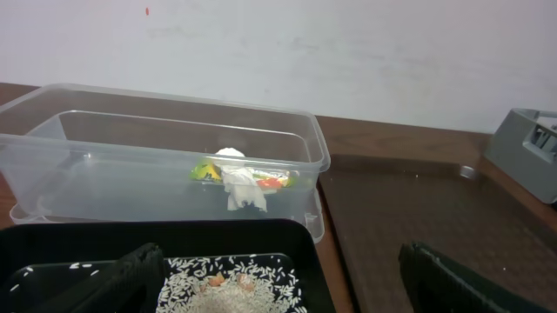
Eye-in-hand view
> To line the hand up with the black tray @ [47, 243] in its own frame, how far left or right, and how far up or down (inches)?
left by 7.8 inches; down by 3.9 inches
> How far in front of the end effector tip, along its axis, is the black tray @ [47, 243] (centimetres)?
about 10.9 centimetres
